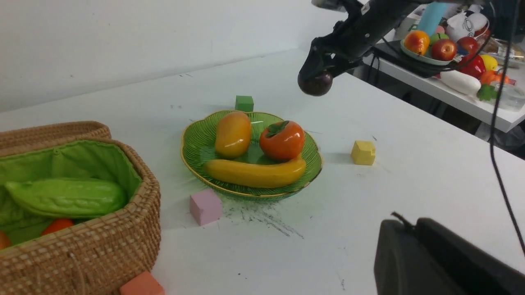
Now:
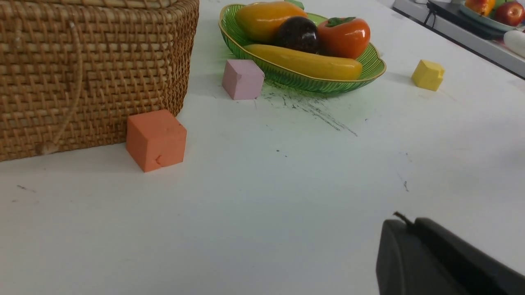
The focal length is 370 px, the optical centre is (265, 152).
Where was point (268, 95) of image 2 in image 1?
[229, 211]
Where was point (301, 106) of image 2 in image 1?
[256, 217]
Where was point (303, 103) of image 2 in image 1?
[258, 212]
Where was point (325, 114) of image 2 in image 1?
[277, 220]
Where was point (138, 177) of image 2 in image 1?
out of view
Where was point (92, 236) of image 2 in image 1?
out of view
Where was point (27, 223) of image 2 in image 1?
out of view
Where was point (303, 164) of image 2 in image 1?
[259, 279]
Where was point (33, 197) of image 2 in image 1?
out of view
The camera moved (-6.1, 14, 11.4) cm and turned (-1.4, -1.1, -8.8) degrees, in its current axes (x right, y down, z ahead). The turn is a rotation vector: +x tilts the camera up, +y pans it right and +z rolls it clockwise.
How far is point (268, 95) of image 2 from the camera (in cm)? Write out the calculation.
Match in image 1: (229, 211)
Lens distortion: small
Corrected for the turn = (229, 211) rotated by (1.4, 1.1, 8.8) degrees = (228, 196)
Shift in y = 196 − 95 = 101 px
Pixels from centre = 196 − 152 = 44 px
Depth = (focal length × move down − pixels from centre × move ahead) ÷ shift = (370 × 14 − 44 × 11.4) ÷ 101 = (5180 − 501.6) ÷ 101 = 4678.4 ÷ 101 = 46.3 cm
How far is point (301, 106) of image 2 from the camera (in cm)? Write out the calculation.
Match in image 1: (256, 217)
Lens distortion: small
Corrected for the turn = (256, 217) rotated by (1.4, 1.1, 8.8) degrees = (254, 206)
Shift in y = 206 − 106 = 100 px
Pixels from centre = 206 − 152 = 54 px
Depth = (focal length × move down − pixels from centre × move ahead) ÷ shift = (370 × 14 − 54 × 11.4) ÷ 100 = (5180 − 615.6) ÷ 100 = 4564.4 ÷ 100 = 45.6 cm
